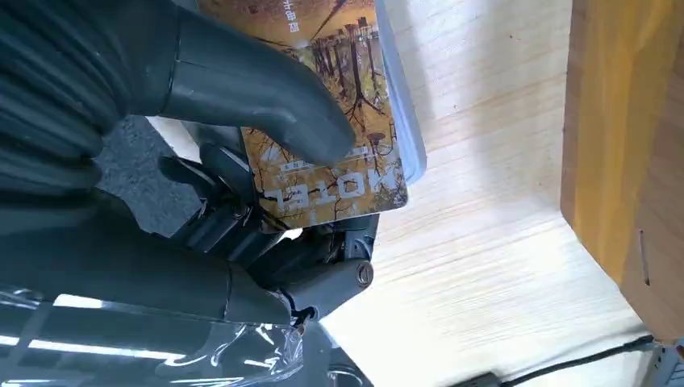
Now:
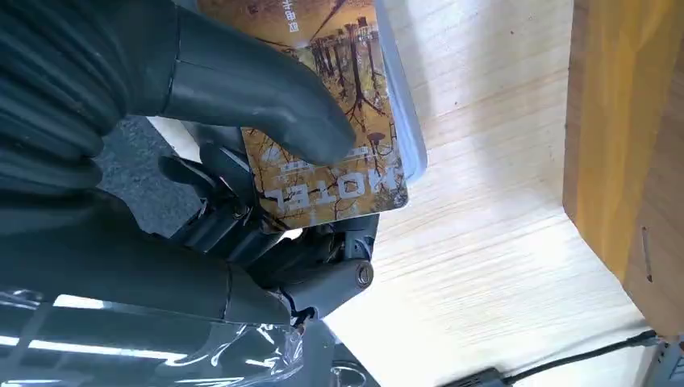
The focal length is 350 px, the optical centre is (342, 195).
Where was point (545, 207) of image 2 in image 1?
[543, 211]
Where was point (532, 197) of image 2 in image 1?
[530, 201]
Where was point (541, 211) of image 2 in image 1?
[539, 215]
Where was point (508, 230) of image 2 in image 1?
[506, 233]
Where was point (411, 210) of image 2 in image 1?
[411, 211]
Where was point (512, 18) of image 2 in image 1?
[511, 23]
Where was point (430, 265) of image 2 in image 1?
[428, 268]
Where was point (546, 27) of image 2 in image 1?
[545, 32]
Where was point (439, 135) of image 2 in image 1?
[438, 137]
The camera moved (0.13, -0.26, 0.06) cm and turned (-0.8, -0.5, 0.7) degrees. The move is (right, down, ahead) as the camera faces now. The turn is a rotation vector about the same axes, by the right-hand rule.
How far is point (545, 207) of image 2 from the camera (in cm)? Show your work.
Match in image 1: (543, 211)
Lens distortion: small
Without the rotation = (543, 211) rotated by (0.8, 0.5, -0.7) degrees = (547, 204)
Parallax in y = 204 − 207 = -3 px, too small to triangulate
Depth by eye ≈ 26.0 cm
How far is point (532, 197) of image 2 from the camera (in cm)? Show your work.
Match in image 1: (530, 201)
Lens distortion: small
Without the rotation = (530, 201) rotated by (0.8, 0.5, -0.7) degrees = (534, 194)
Parallax in y = 194 − 197 = -3 px, too small to triangulate
Depth by eye ≈ 25.3 cm
